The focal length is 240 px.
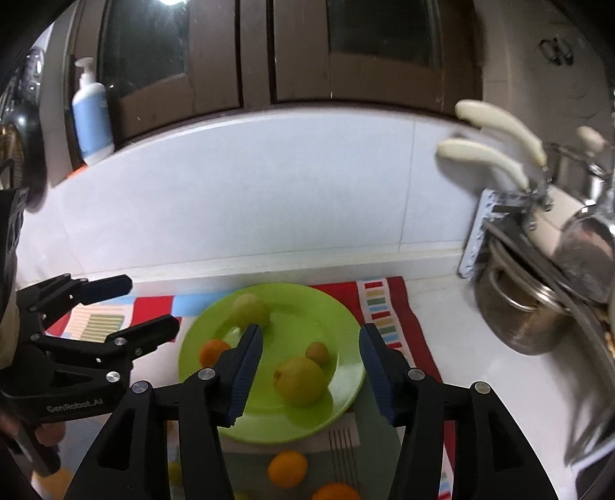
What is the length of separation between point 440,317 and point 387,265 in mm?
113

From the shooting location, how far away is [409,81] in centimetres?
25.2

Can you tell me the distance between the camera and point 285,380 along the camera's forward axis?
0.192 metres

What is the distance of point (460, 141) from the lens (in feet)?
0.704

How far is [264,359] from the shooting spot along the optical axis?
0.256m

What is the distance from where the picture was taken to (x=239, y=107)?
0.875 feet

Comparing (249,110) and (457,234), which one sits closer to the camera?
(249,110)

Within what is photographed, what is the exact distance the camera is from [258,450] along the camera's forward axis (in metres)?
0.172

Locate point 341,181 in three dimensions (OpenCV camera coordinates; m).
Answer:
(0.038, -0.103, 0.280)

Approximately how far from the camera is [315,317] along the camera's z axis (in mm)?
299

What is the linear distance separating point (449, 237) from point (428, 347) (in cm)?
19.0

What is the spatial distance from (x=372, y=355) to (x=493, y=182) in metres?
0.377

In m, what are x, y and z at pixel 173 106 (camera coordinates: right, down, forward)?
(-0.201, -0.230, 0.245)

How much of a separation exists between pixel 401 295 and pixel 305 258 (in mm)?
148

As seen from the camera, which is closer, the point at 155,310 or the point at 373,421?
the point at 373,421

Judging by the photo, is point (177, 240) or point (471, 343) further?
point (177, 240)

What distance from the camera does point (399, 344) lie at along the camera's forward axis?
268 millimetres
